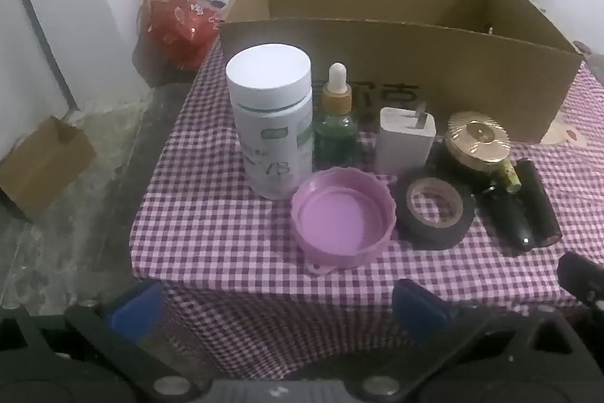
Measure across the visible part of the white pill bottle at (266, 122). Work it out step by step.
Real size: about 5.0 cm
Opposite edges: (236, 128), (312, 115)
Size in the image = sqrt((312 - 236)^2 + (128 - 115)^2) = 77 px
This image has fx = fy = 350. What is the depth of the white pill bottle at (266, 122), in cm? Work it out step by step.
Distance = focal length * real size / size in the image = 350 * 5.0 / 77 = 22.7 cm
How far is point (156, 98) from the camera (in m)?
1.14
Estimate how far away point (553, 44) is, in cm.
25.0
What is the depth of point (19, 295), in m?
0.71
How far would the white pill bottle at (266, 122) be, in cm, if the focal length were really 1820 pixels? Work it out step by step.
Distance = focal length * real size / size in the image = 1820 * 5.0 / 77 = 118.2 cm
